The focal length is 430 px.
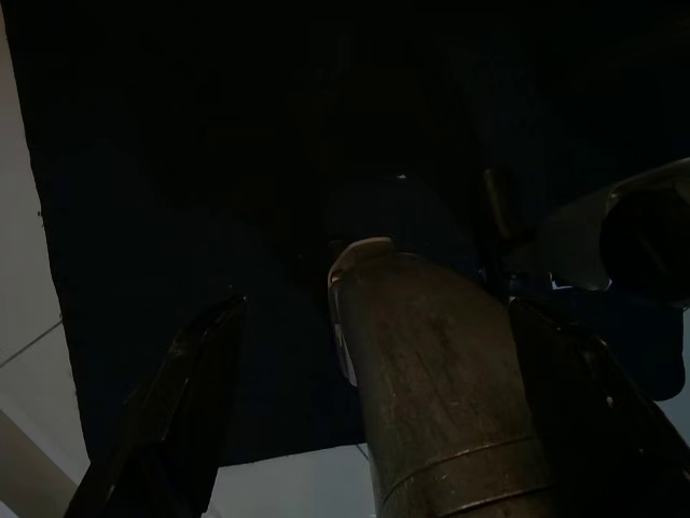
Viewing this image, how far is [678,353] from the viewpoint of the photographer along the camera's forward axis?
2.284ft

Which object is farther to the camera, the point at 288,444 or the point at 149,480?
the point at 288,444

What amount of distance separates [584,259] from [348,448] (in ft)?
1.445

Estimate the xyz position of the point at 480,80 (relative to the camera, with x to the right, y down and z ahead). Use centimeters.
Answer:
(18.4, -24.5, 58.1)

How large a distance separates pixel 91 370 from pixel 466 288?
0.596 m

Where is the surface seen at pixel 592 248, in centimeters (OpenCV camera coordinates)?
(20.6, -1.0, 35.5)

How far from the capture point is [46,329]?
58.0 centimetres

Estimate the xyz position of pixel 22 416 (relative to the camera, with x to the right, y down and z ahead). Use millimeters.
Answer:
(-446, 214, 590)

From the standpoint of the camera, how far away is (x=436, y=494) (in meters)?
0.100

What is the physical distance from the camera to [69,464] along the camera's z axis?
60.7 centimetres

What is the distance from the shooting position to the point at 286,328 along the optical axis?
23.56 inches

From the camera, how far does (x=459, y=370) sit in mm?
122

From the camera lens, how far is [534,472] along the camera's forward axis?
91mm

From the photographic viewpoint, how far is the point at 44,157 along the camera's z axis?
1.802 ft

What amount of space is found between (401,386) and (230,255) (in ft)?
1.599

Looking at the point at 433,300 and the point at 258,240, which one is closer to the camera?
the point at 433,300

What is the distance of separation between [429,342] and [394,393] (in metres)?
0.020

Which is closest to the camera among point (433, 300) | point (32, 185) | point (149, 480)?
point (149, 480)

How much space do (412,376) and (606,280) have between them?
0.292 metres

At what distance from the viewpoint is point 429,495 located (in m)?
0.101

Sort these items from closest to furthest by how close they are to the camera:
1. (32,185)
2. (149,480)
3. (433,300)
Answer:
1. (149,480)
2. (433,300)
3. (32,185)

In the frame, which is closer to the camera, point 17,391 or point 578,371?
point 578,371

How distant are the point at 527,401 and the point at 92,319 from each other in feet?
2.044
